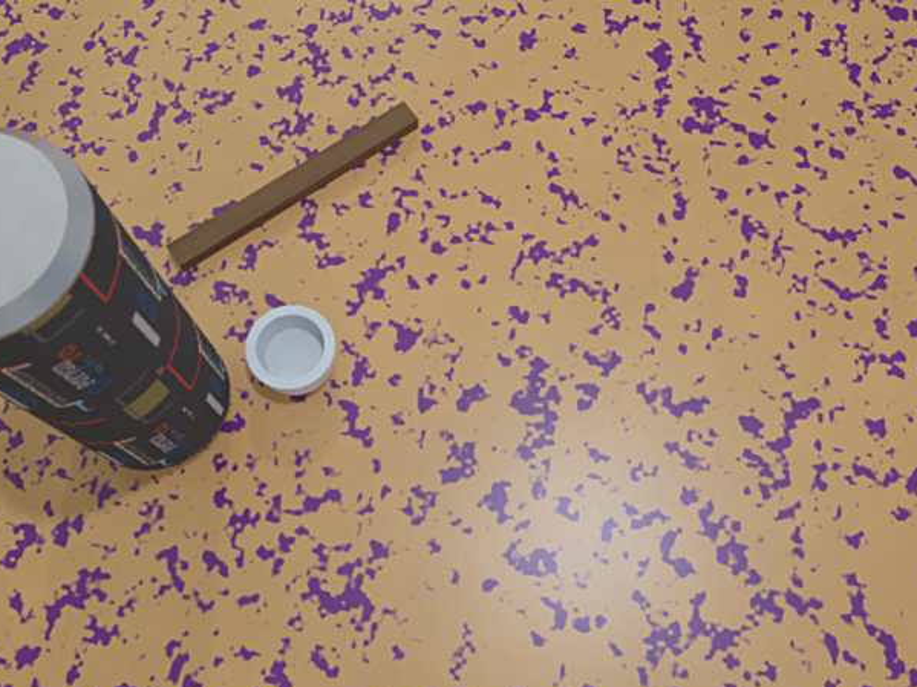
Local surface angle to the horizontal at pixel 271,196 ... 1°
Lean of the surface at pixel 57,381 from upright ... 0°
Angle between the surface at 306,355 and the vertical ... 90°
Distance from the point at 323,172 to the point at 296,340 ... 6.8 centimetres
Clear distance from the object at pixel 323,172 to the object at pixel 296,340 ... 3.8 centimetres
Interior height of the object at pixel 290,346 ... 1.0 centimetres
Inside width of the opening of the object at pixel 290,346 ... 2.4 centimetres
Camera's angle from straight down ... 20°
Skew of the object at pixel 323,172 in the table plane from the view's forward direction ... 53°
